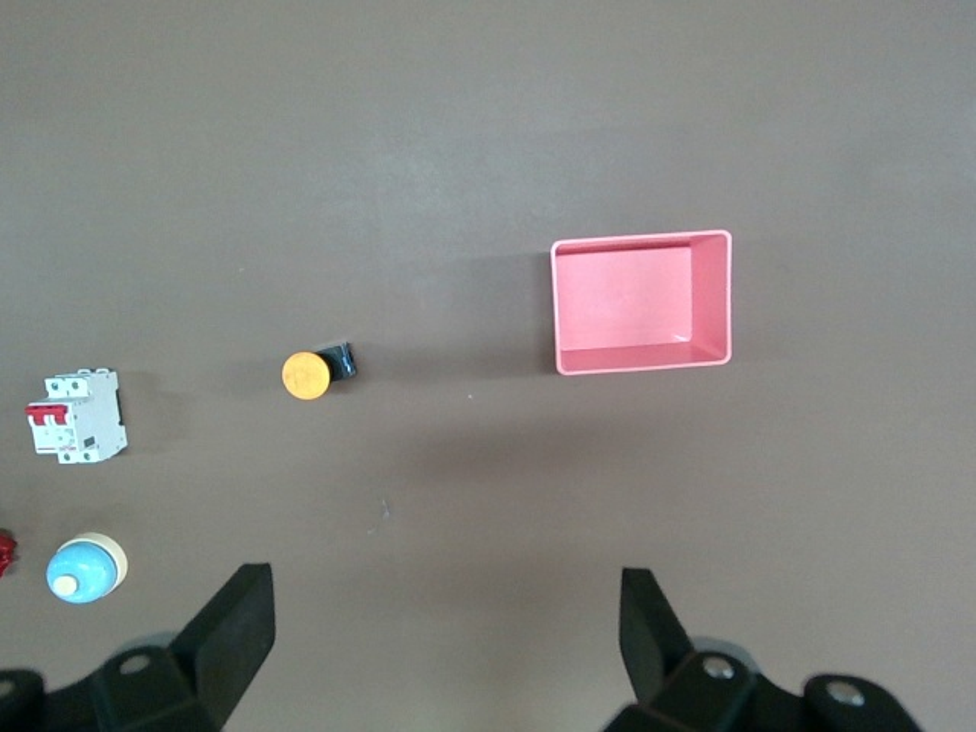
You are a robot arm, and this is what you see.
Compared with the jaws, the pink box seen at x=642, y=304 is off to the right.
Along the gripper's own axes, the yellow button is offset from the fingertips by 13.4 centimeters to the left, 1.6 centimeters up and 31.5 centimeters forward.
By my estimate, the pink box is 54.8 centimeters from the camera.
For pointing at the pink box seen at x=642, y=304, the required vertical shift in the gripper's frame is up.
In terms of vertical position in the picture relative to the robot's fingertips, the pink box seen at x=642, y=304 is further up.
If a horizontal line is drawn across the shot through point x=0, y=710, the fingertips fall above it.
